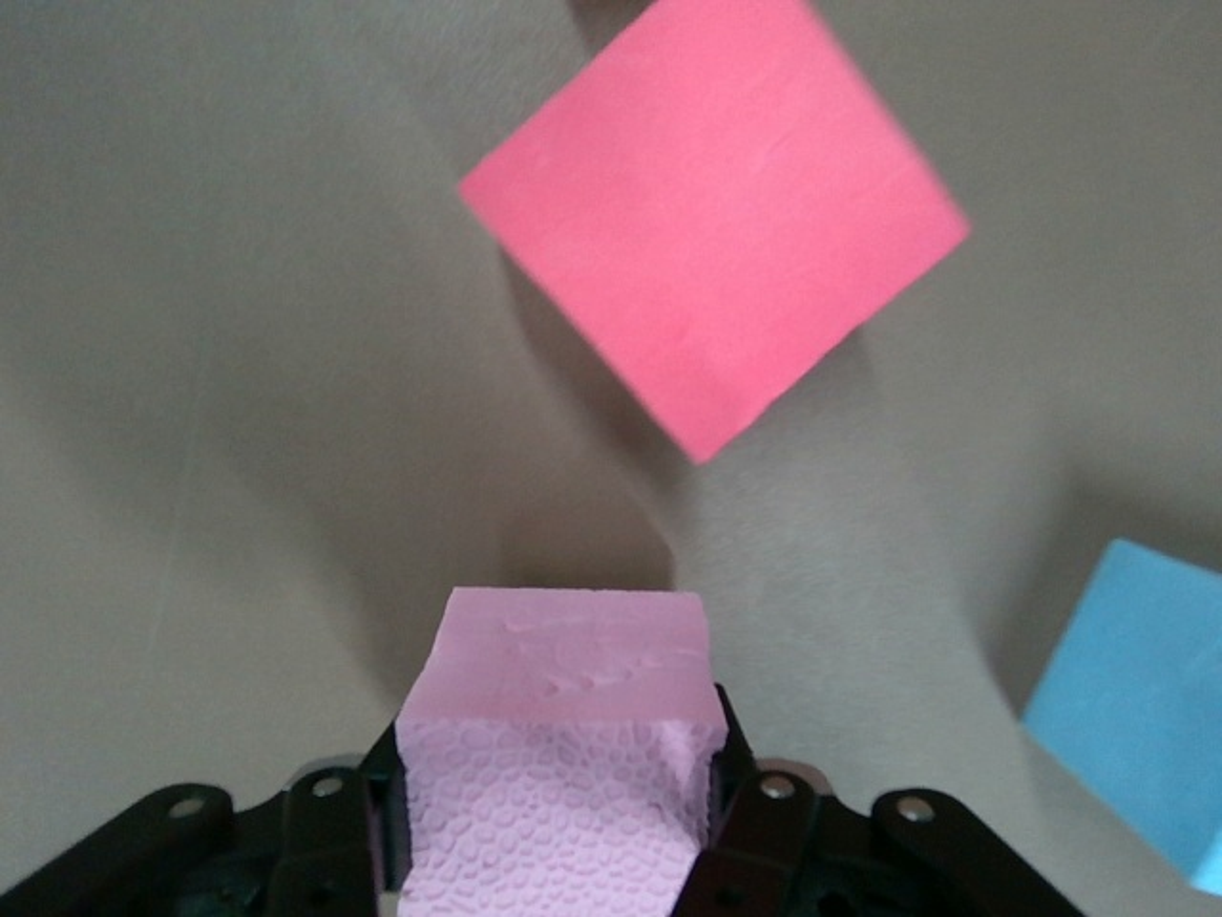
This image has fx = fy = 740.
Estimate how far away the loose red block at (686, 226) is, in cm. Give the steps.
Physical span ≈ 5.9 cm
Edges: (574, 324), (860, 77)
Apparent span = √((860 - 574)² + (324 - 77)²) = 378 px
Distance from the camera = focal length × physical span / apparent span = 740 × 5.9 / 378 = 11.6 cm
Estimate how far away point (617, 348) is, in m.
0.121
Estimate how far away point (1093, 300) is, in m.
0.184
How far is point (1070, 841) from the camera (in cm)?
21.8
